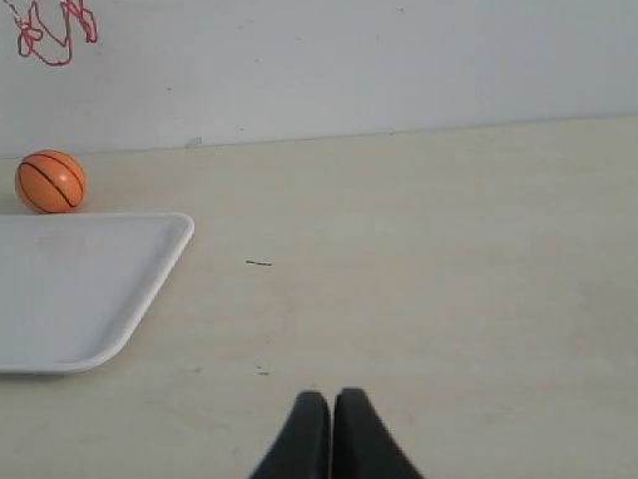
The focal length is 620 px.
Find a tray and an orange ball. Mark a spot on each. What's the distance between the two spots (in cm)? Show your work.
Tray: pixel (40, 295), depth ~ 47.5 cm
Orange ball: pixel (49, 177), depth ~ 56.1 cm
Difference in the image plane ~ 10.8 cm
Depth difference = 56.1 - 47.5 = 8.6 cm
Distance = sqrt(difference in the image plane**2 + depth difference**2) = sqrt(10.8**2 + 8.6**2) = 13.8 cm
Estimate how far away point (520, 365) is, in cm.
36.4
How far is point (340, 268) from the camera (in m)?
0.466
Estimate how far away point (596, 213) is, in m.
0.490
